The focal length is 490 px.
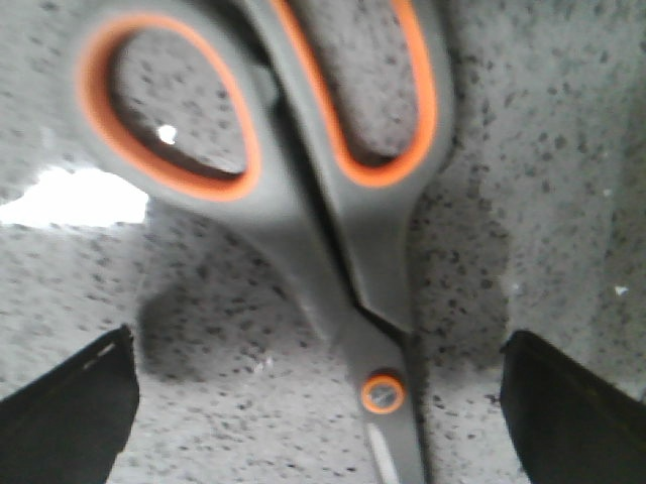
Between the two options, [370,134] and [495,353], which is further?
[495,353]

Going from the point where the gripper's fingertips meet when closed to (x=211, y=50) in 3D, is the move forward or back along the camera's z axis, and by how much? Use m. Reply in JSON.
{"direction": "back", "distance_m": 0.018}

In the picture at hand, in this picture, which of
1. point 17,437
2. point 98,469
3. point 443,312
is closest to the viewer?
point 17,437

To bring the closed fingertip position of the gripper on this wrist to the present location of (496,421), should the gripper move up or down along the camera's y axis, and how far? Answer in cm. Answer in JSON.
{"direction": "down", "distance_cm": 2.1}

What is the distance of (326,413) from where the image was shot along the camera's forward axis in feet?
0.445

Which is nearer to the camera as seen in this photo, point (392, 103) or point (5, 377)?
point (392, 103)

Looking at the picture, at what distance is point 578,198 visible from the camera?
0.392 ft

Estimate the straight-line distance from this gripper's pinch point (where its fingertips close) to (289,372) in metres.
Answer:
0.019

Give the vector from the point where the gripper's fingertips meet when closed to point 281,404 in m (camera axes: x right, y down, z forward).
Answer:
(-0.013, 0.015, 0.017)

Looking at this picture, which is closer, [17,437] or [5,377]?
[17,437]

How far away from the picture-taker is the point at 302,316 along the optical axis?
127mm

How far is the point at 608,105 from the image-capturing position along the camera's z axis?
0.371ft

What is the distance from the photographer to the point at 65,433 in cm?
8.7

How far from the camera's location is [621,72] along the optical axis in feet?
0.365

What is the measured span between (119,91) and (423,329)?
0.302 feet

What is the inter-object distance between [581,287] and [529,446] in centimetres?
4.3

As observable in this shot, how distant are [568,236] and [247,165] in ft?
0.261

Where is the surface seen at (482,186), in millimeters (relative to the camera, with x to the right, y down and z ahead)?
(37, -11, 118)

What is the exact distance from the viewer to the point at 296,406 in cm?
13.5

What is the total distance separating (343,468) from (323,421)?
0.65 inches

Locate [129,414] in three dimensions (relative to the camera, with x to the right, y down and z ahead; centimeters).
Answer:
(-4.4, 4.1, 11.2)

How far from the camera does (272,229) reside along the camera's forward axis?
4.30 inches

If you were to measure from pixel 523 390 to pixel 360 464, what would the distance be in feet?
0.185

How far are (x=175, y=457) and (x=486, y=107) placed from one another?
0.123 meters

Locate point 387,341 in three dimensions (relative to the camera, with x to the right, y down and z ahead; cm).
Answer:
(1.5, 2.7, 12.0)

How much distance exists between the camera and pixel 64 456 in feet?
0.284

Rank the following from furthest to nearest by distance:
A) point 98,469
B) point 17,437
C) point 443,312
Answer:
1. point 443,312
2. point 98,469
3. point 17,437
